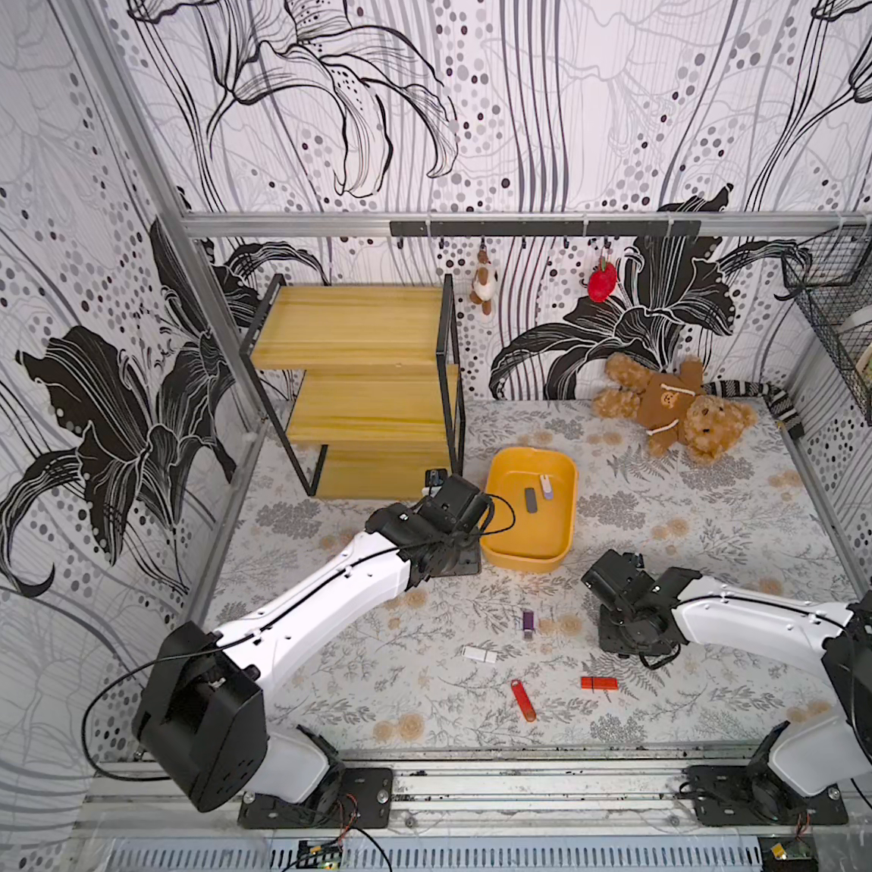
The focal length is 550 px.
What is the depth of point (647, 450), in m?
1.14
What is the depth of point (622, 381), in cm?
116.8
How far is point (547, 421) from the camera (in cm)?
120.8
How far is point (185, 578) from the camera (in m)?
1.00
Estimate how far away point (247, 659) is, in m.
0.44
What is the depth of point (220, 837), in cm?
73.0
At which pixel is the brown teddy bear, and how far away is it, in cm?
(673, 407), 111.7 cm
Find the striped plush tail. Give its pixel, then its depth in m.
(781, 404), 1.235 m
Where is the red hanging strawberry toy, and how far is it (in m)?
(601, 282), 0.961 m
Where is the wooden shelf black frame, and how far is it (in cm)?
(381, 374), 106.1 cm
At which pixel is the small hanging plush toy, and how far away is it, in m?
(484, 282), 0.947 m
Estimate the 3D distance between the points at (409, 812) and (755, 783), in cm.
44.4
